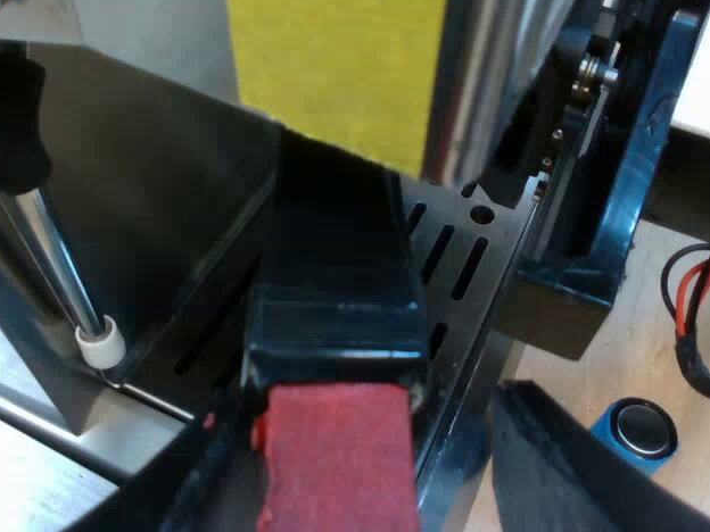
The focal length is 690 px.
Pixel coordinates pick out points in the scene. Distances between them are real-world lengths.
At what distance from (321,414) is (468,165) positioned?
41 millimetres

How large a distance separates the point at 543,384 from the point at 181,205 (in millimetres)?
185

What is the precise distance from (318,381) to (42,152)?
0.098 meters

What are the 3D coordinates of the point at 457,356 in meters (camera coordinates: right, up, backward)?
(0.040, -0.035, -0.264)

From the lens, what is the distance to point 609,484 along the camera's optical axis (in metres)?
0.083

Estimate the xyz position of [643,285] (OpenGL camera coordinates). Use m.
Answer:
(0.152, -0.011, -0.364)

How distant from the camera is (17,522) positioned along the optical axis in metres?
0.222

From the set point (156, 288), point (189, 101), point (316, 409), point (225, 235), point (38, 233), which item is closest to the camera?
point (316, 409)

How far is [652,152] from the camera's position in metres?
0.121

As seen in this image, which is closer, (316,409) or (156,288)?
(316,409)

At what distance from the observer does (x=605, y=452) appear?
9.1 centimetres

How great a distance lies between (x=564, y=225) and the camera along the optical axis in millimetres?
117

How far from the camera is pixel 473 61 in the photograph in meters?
0.073

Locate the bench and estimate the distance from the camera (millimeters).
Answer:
(654, 359), 337 millimeters

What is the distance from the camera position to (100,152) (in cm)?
19.5

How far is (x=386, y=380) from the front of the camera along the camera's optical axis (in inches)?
3.97

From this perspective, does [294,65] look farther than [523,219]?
No

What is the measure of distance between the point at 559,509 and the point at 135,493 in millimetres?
53
